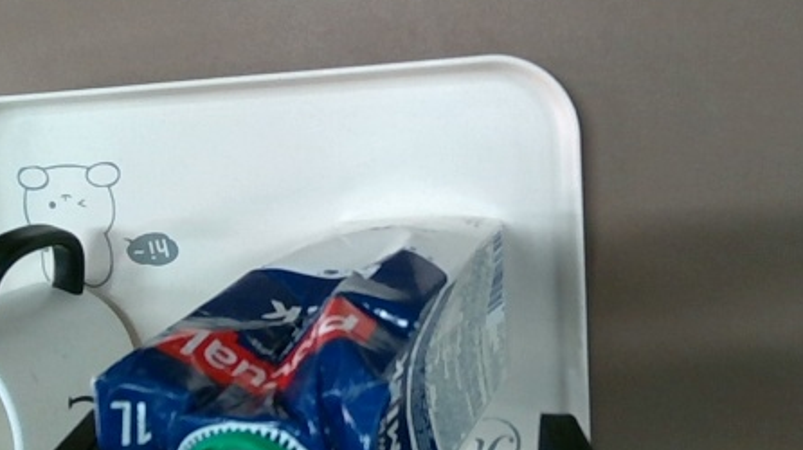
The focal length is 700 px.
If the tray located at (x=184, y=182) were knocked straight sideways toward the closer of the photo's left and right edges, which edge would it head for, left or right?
left
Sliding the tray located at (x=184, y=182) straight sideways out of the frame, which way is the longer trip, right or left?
right
